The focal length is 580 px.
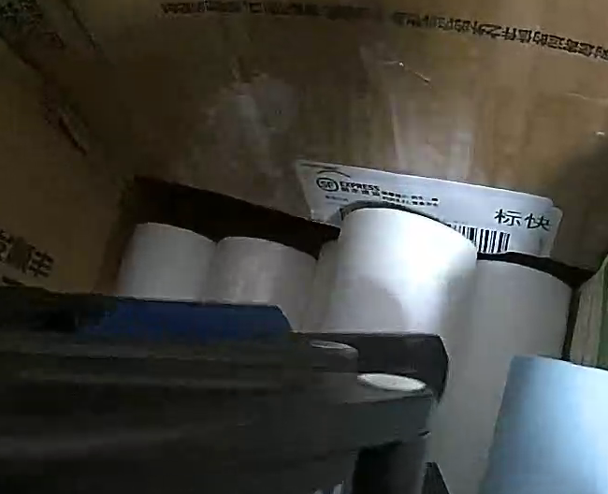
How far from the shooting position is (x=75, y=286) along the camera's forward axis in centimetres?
20.3

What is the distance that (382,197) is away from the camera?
174 millimetres

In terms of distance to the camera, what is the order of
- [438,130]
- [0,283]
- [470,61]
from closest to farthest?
1. [470,61]
2. [438,130]
3. [0,283]

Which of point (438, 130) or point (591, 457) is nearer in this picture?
point (591, 457)

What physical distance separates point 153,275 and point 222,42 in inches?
4.42

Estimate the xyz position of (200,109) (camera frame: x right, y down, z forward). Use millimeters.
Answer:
(-30, -40, 163)

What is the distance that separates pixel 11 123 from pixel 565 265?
18.3cm

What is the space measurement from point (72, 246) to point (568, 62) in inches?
6.73

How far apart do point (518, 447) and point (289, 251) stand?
0.416ft

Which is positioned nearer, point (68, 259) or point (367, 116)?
point (367, 116)

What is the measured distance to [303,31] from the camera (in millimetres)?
125

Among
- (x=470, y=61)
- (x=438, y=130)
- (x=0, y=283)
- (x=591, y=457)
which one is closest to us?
(x=591, y=457)

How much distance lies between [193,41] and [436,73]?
60 mm

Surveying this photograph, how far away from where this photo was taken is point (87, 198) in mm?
204

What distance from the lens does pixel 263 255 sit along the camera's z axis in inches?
8.47

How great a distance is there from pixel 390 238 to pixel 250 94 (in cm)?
5.7

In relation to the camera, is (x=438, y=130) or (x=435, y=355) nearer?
(x=435, y=355)

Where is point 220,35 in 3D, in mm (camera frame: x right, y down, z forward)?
(-20, -52, 133)

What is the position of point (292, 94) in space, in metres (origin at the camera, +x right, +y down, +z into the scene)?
(-0.003, -0.040, 0.146)

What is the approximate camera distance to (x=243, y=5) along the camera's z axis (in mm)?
122

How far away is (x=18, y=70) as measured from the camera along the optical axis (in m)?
0.160

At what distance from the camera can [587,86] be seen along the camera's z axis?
110mm

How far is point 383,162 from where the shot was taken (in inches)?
6.31
